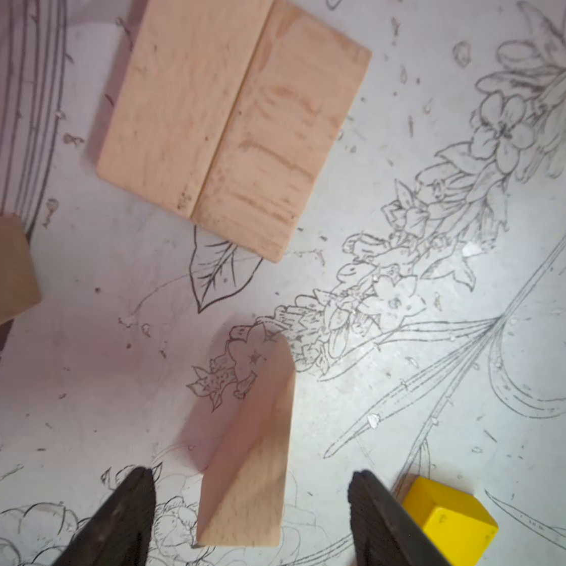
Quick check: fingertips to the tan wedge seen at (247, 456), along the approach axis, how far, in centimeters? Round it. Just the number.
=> 1
